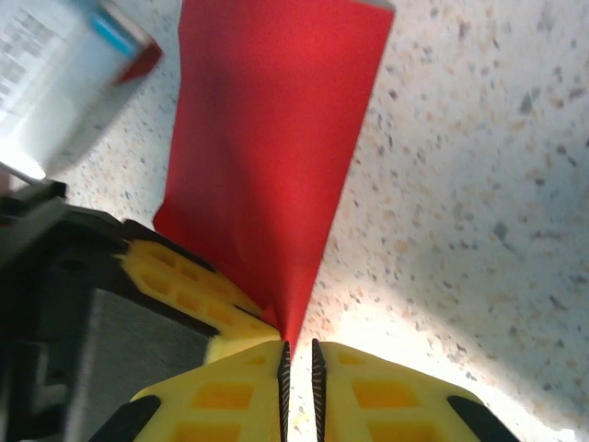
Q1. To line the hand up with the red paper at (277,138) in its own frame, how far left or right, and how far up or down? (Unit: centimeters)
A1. The gripper should go 0.8cm left and 4.2cm up.

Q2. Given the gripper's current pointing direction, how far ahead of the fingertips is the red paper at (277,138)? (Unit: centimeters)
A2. About 6.3cm along the axis.

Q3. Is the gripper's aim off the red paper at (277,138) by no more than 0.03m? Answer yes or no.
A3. no

